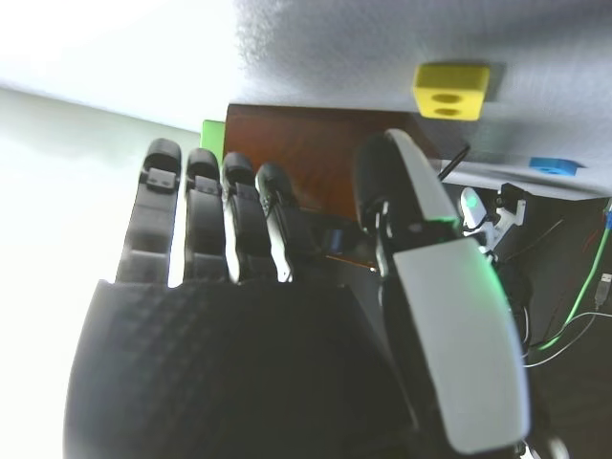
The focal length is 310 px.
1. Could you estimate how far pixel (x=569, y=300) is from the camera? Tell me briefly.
Pixel (x=569, y=300) sits about 61.6 centimetres away.
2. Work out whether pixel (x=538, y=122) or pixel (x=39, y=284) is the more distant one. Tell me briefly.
Pixel (x=39, y=284) sits farther back.
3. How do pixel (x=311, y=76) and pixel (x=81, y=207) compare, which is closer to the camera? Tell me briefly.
Pixel (x=311, y=76) is closest.
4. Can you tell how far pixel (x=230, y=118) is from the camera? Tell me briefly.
20.7 centimetres.
